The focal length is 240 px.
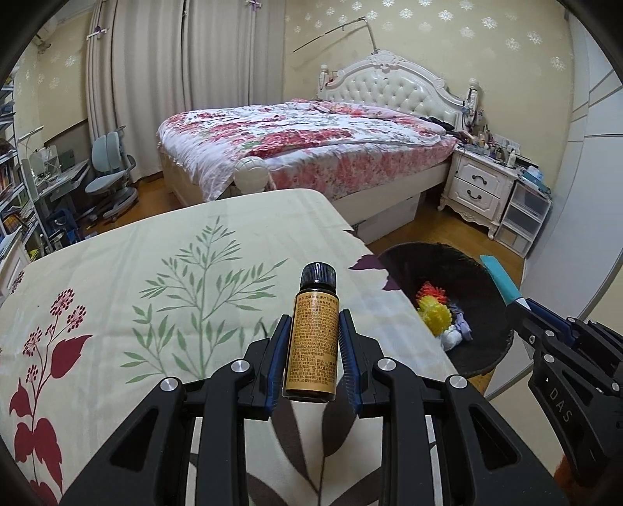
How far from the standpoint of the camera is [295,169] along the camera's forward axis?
0.67m

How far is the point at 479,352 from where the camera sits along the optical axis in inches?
11.68

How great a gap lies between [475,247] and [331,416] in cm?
166.9

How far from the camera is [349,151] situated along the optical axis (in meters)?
0.79

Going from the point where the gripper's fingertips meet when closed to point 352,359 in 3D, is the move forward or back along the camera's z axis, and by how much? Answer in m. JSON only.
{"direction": "back", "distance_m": 0.051}

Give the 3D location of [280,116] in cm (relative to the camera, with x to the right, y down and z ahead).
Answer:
(-18.6, -84.1, 119.5)

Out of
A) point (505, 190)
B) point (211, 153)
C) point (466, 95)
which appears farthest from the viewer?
point (466, 95)

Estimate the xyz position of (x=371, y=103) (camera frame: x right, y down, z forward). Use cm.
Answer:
(60.7, -163.6, 203.2)

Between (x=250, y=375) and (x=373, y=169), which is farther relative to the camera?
(x=373, y=169)

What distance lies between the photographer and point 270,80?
8.057 feet

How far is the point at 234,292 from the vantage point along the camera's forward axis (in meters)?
0.23

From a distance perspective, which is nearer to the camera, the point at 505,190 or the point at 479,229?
the point at 505,190

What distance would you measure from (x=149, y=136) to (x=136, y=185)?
58.0 cm

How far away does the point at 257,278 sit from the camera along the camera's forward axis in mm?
248

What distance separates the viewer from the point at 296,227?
32.6 centimetres

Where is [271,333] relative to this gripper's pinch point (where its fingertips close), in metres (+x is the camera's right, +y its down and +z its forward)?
(-0.036, 0.027, 0.067)

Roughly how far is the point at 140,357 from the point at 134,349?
13mm

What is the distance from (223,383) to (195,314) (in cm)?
16.4

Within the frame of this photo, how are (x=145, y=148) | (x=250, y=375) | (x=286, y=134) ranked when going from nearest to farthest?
(x=250, y=375) → (x=286, y=134) → (x=145, y=148)

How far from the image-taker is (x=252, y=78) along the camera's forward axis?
2281mm

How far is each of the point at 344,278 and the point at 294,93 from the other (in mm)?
3459

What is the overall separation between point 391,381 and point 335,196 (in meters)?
0.84

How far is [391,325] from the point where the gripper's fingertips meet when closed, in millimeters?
112

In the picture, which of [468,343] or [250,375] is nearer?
[250,375]

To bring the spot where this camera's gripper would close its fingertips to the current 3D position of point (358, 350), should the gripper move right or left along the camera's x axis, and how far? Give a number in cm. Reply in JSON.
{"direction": "right", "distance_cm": 1.7}

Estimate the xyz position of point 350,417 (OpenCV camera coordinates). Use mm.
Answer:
(27, 112, 145)

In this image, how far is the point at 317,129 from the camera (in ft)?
2.79
